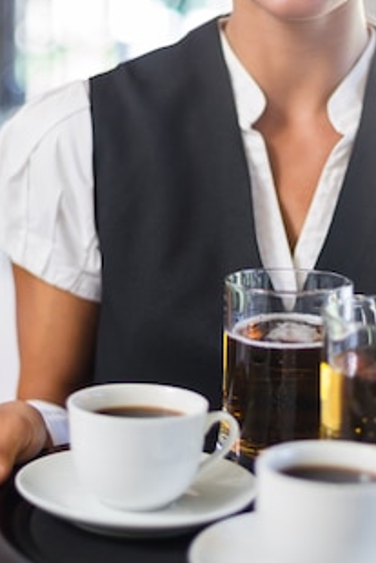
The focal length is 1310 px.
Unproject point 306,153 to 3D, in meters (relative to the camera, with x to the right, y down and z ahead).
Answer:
(0.12, -0.13, 1.33)

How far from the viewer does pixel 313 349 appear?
0.99 metres

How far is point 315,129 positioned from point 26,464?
1.62 feet

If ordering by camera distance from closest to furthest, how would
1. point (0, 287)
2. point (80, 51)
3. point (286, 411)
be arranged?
point (286, 411), point (0, 287), point (80, 51)

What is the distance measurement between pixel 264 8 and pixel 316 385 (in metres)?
0.42

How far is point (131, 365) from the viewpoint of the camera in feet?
4.14

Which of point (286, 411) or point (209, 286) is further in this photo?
point (209, 286)

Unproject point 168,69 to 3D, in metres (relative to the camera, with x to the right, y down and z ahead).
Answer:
(-0.02, -0.22, 1.35)

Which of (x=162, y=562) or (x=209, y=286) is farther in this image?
(x=209, y=286)

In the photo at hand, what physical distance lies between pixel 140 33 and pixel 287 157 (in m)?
6.10

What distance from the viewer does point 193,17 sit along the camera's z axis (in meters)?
6.86

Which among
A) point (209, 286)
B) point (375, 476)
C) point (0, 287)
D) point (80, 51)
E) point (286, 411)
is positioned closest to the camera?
point (375, 476)

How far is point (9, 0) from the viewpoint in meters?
8.22

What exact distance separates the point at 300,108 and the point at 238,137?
0.08 metres

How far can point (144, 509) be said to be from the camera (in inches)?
35.7

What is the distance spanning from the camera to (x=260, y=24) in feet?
4.27

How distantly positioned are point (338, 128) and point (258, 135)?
0.27 feet

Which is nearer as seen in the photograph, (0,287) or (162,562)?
(162,562)

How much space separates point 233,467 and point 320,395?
86mm

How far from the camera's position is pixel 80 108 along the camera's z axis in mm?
1302

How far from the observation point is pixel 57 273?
51.3 inches

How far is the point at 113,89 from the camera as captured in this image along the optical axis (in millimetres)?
1321

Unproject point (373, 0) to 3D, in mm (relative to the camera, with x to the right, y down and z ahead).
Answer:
(657, -996, 4588)
